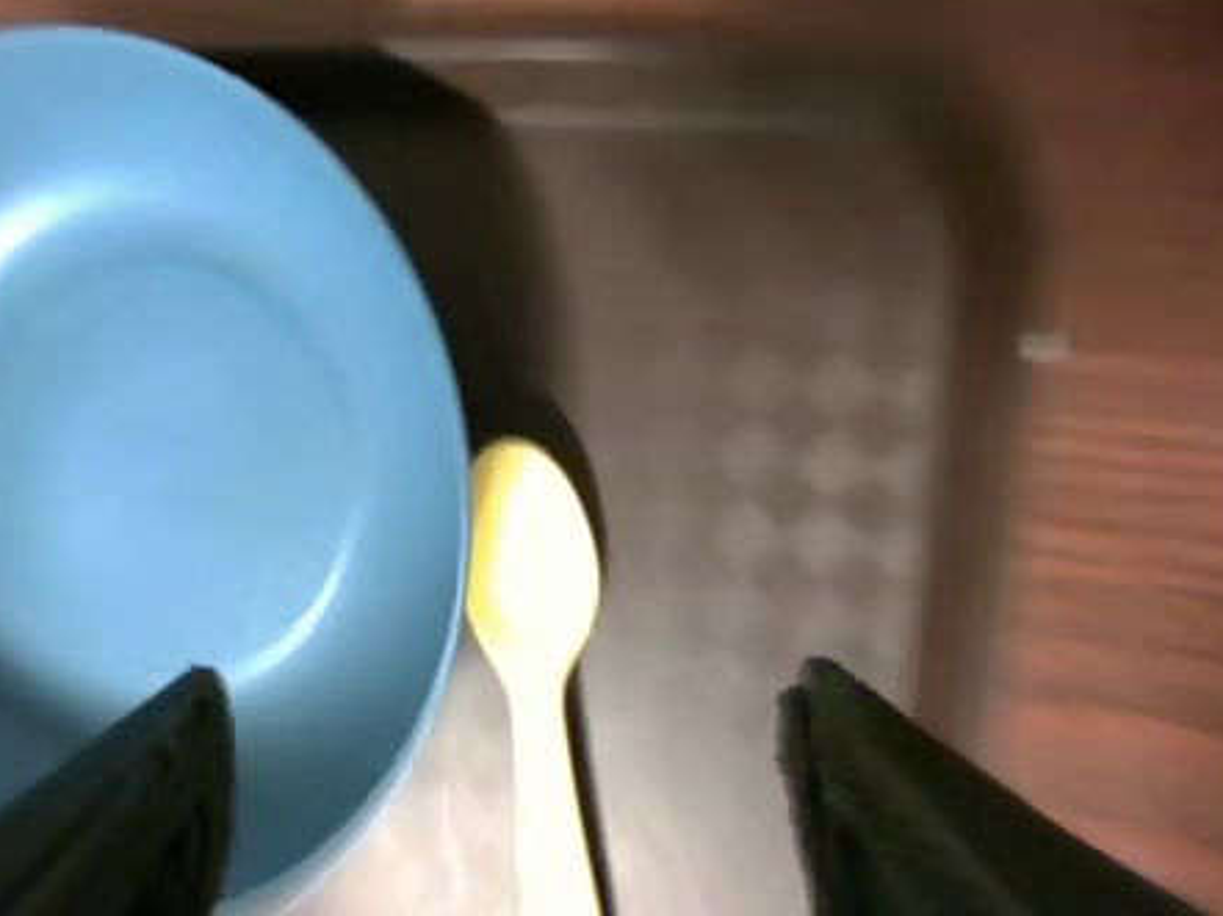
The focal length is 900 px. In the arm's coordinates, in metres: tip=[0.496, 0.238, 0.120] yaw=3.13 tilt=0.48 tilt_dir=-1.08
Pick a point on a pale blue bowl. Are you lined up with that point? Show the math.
Pale blue bowl: at (78, 433)
Where the gripper would land: (618, 559)
Error right in the picture ≈ -0.146 m
Error up in the picture ≈ 0.027 m
Picture right, in the arm's axes = (cos(yaw), sin(yaw)) = (cos(3.13), sin(3.13)) = (-1.000, 0.012)
Picture up, in the arm's axes = (-sin(yaw), cos(yaw)) = (-0.012, -1.000)
Move = error right × picture right + error up × picture up = -0.146 × (-1.000, 0.012) + 0.027 × (-0.012, -1.000) = (0.146, -0.029) m
Goal = tip + move = (0.496, 0.238) + (0.146, -0.029) = (0.642, 0.209) m
Length of the move = √(0.146² + (-0.029)²) = 0.149 m
Lined up (within 0.02 m)? 0.149 ≥ 0.02, so no
